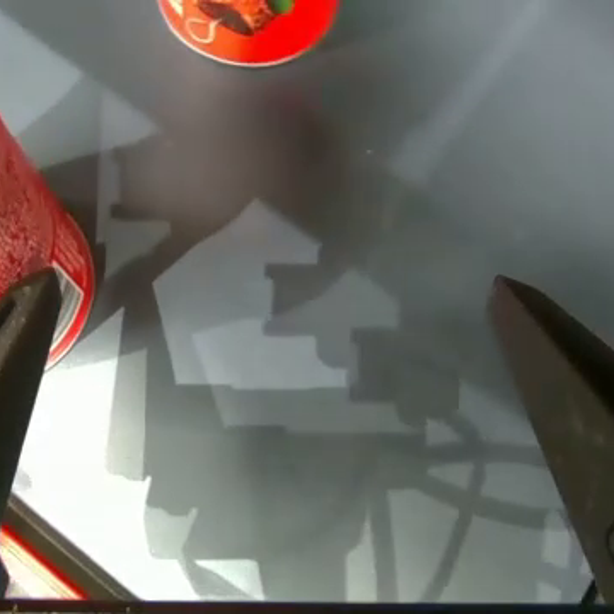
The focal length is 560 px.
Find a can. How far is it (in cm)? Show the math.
Pixel: (249, 33)
Endpoints: (174, 33), (324, 33)
Size in the image = 324 - 174 = 150 px
Physical size: about 5.6 cm
Depth = focal length * physical size / size in the image = 560 * 5.6 / 150 = 20.9 cm
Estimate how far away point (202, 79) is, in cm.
22.3
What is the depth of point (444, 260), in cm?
21.0
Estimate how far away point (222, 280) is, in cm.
20.2
